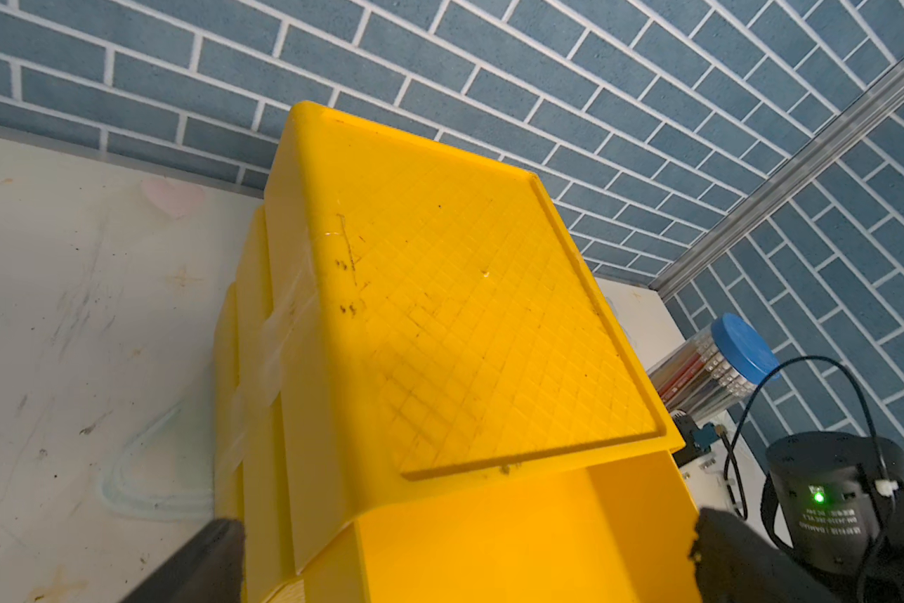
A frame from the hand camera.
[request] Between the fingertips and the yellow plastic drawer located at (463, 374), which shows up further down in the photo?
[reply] the fingertips
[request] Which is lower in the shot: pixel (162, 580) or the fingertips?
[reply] pixel (162, 580)
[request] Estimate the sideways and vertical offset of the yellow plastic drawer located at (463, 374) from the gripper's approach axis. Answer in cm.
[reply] left by 0.2 cm, down by 4.7 cm
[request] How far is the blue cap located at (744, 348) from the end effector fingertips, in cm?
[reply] 41.2 cm
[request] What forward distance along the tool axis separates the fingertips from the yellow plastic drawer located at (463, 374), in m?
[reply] 0.097 m
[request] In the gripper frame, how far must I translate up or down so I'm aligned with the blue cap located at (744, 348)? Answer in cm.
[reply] down by 17.5 cm
